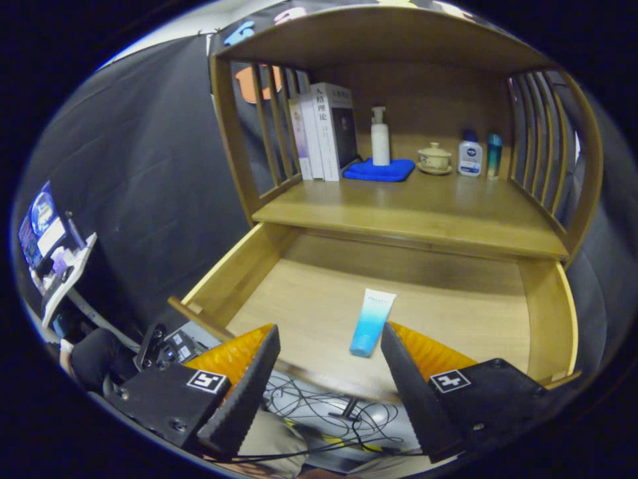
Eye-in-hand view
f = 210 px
Judging by eye, the countertop at (408, 213) is 31 cm from the camera.
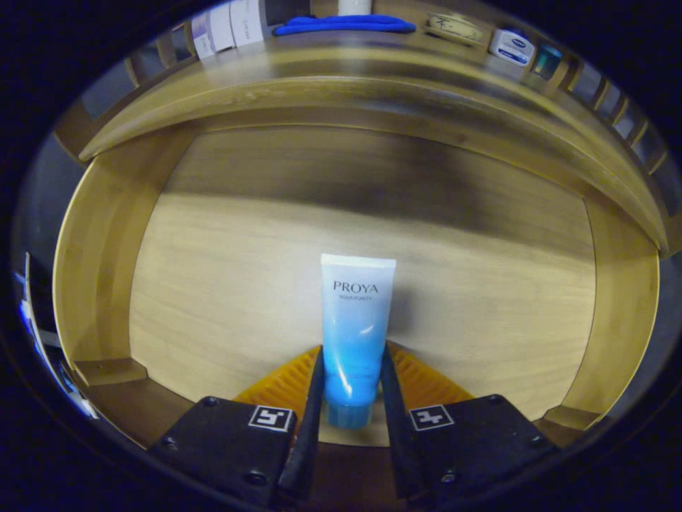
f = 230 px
Judging by eye, point (204, 187) is 17 cm from the camera.
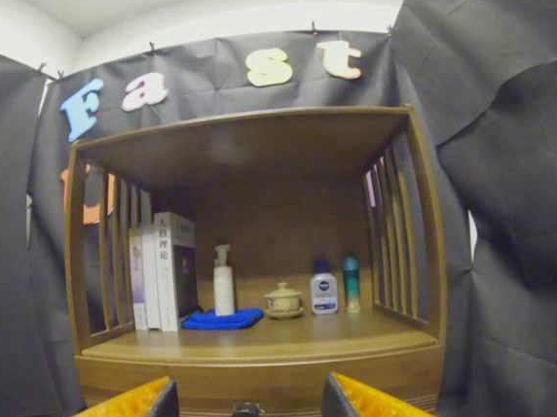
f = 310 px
Judging by eye, the countertop stand books at (162, 271) are 59 cm from the camera.
